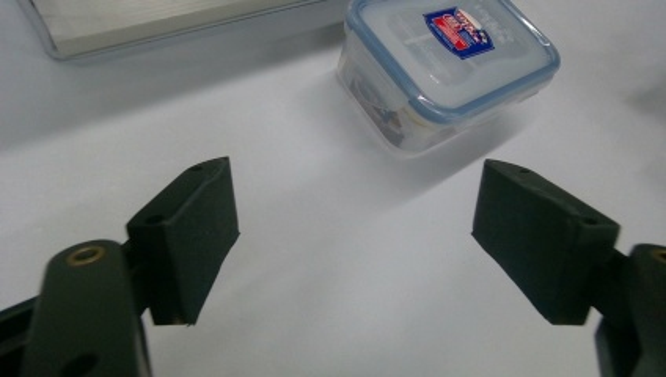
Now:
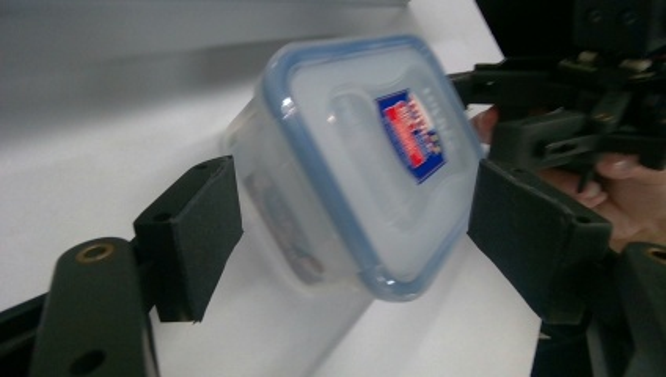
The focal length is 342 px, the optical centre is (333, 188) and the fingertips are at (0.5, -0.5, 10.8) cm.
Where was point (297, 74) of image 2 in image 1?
[365, 8]
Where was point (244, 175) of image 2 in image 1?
[349, 83]
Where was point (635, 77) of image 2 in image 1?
out of view
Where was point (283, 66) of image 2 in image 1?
[355, 5]
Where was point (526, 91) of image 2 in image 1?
out of view
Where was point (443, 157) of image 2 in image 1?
[490, 45]
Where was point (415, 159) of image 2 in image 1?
[459, 45]
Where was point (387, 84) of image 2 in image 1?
[434, 5]
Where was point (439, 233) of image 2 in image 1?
[483, 90]
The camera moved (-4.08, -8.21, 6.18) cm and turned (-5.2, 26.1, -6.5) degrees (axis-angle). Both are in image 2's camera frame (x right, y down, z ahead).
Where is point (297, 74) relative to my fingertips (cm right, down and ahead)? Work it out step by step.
Match in image 1: (365, 8)
Lens distortion: small
Corrected for the turn = (365, 8) rotated by (5.2, -26.1, 6.5) degrees = (226, -49)
Shift in y = -49 - 74 = -123 px
Pixels from centre = -49 - 188 = -237 px
Depth = (focal length * move down - pixels from centre * move ahead) / shift = (342 * (-8.21) - (-237) * 6.18) / (-123) = (-2807.82 - (-1464.66)) / (-123) = -1343.16 / (-123) = 10.9 cm
Right of the camera = (x - centre x) * depth / focal length = (297 - 333) * 10.9 / 342 = -1.1 cm
Down from the camera = (y - centre y) * depth / focal length = (74 - 188) * 10.9 / 342 = -3.6 cm
Offset = (right, down, depth) - fingertips = (-1.1, -3.6, 10.9) - (0.5, -0.5, 10.8) = (-1.6, -3.1, 0.1) cm
Would the fingertips close on that exact spot? no
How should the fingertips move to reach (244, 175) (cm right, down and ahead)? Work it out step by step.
Match in image 1: (349, 83)
Lens distortion: small
Corrected for the turn = (349, 83) rotated by (5.2, -26.1, 6.5) degrees = (199, 31)
Shift in y = 31 - 175 = -144 px
Pixels from centre = 31 - 188 = -157 px
Depth = (focal length * move down - pixels from centre * move ahead) / shift = (342 * (-8.21) - (-157) * 6.18) / (-144) = (-2807.82 - (-970.26)) / (-144) = -1837.56 / (-144) = 12.8 cm
Right of the camera = (x - centre x) * depth / focal length = (244 - 333) * 12.8 / 342 = -3.3 cm
Down from the camera = (y - centre y) * depth / focal length = (175 - 188) * 12.8 / 342 = -0.5 cm
Offset = (right, down, depth) - fingertips = (-3.3, -0.5, 12.8) - (0.5, -0.5, 10.8) = (-3.8, 0.0, 2.0) cm
Would the fingertips close on that exact spot? no
